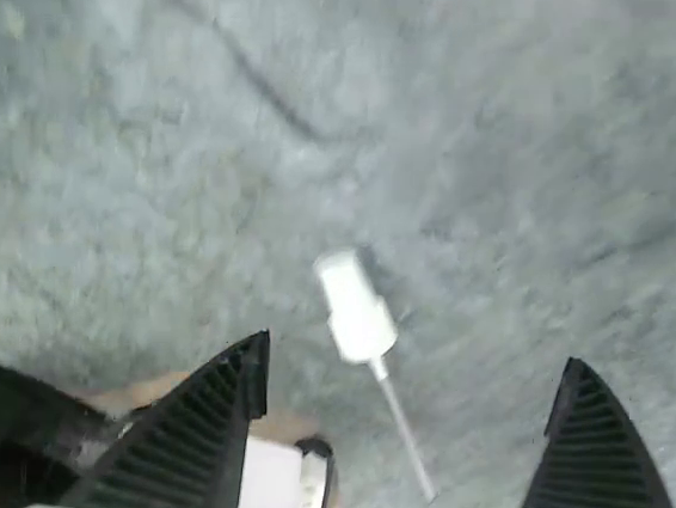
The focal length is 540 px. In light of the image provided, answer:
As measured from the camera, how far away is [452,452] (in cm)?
25.5

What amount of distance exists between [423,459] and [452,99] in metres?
0.17

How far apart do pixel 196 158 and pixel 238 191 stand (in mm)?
19

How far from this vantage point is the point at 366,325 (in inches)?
7.99

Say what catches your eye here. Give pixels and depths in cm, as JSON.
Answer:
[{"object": "grey mat", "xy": [122, 124], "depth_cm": 19.1}]

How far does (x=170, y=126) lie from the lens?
19.0 cm

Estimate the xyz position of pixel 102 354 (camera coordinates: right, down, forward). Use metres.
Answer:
(-0.104, 0.044, 0.236)

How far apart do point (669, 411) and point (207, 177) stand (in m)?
0.22

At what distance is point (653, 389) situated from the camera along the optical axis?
0.23 m

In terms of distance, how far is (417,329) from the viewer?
225mm

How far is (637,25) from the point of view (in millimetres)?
172

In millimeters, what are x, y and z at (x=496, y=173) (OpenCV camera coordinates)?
(57, -29, 194)

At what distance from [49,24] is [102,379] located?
0.484ft

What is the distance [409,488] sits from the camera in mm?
267

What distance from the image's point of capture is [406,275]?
0.21 m
